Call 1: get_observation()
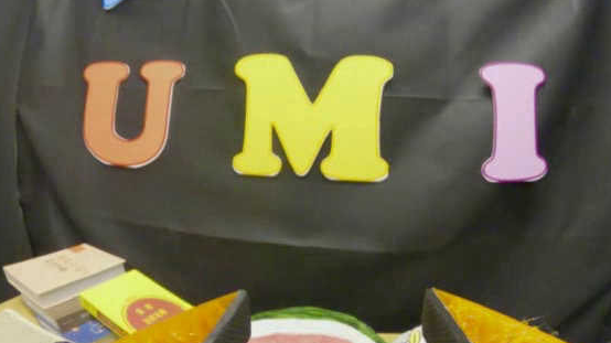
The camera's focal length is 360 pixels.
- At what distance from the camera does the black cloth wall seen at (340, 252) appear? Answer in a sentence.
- In camera coordinates, the black cloth wall seen at (340, 252) has a depth of 790 millimetres.
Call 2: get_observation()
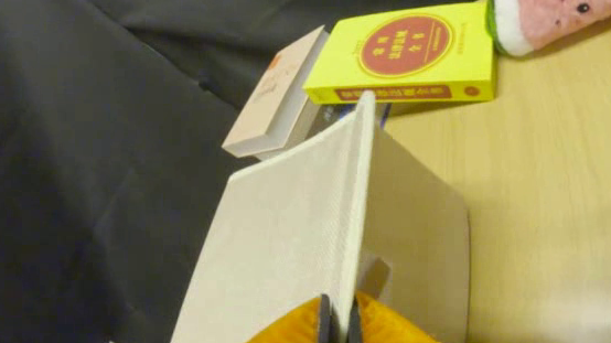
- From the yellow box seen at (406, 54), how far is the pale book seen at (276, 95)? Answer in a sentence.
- The pale book seen at (276, 95) lies at a distance from the yellow box seen at (406, 54) of about 236 millimetres.
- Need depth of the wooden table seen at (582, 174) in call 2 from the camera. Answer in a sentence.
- The camera sees the wooden table seen at (582, 174) in call 2 at a depth of 246 millimetres.
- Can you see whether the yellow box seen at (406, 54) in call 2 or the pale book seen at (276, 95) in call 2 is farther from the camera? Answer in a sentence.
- Of the yellow box seen at (406, 54) in call 2 and the pale book seen at (276, 95) in call 2, the one with the larger depth is the pale book.
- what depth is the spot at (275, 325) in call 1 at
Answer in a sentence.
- The distance between the lens and the spot at (275, 325) in call 1 is 529 millimetres.
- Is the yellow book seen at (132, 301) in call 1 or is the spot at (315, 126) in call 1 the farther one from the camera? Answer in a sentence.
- For the yellow book seen at (132, 301) in call 1 versus the spot at (315, 126) in call 1, the deeper object is the spot at (315, 126) in call 1.
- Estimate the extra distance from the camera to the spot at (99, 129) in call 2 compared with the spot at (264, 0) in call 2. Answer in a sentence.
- From the viewpoint, the spot at (99, 129) in call 2 is farther than the spot at (264, 0) in call 2 by approximately 149 millimetres.
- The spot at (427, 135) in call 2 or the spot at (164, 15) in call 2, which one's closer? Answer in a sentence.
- Of the spot at (164, 15) in call 2 and the spot at (427, 135) in call 2, the lower depth value goes to the spot at (427, 135) in call 2.
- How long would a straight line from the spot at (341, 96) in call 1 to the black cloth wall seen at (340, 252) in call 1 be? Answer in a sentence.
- The distance of the spot at (341, 96) in call 1 from the black cloth wall seen at (340, 252) in call 1 is about 402 millimetres.
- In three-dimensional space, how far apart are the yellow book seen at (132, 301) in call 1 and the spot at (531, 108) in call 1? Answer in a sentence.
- The actual distance between the yellow book seen at (132, 301) in call 1 and the spot at (531, 108) in call 1 is close to 982 millimetres.
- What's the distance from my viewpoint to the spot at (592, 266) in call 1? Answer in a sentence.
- In camera coordinates, the spot at (592, 266) in call 1 has a depth of 667 millimetres.
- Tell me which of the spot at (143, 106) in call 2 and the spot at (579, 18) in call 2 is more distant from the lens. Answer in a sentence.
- Of the spot at (143, 106) in call 2 and the spot at (579, 18) in call 2, the more distant from the viewpoint is the spot at (143, 106) in call 2.
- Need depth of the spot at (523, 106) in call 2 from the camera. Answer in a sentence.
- The distance from the camera to the spot at (523, 106) in call 2 is 342 millimetres.
